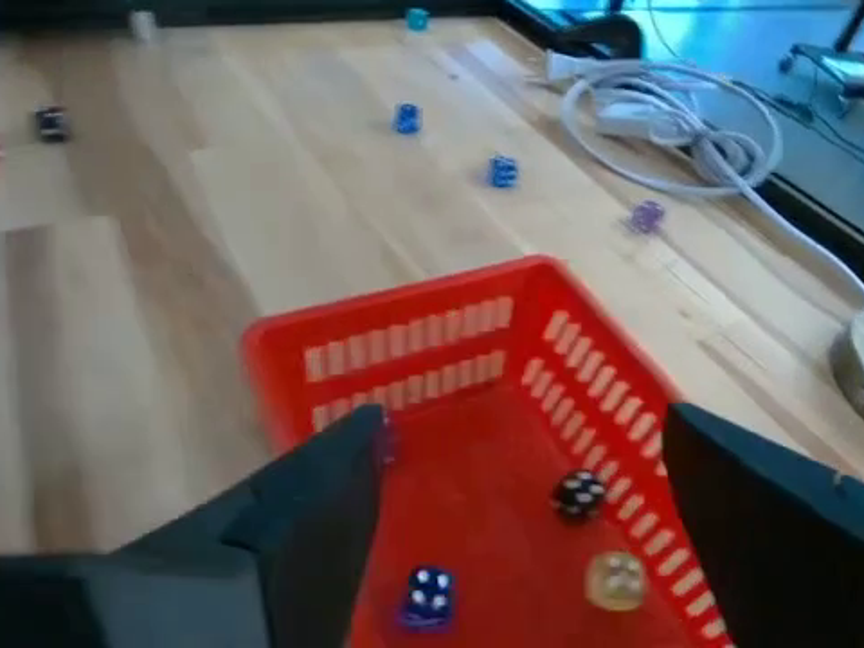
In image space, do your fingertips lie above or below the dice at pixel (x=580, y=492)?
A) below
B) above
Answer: B
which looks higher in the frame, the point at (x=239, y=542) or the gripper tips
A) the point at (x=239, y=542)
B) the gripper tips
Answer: B
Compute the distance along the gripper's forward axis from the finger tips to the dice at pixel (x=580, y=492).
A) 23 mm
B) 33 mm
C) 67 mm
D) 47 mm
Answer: C
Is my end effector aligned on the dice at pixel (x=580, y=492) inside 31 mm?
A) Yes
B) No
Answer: B
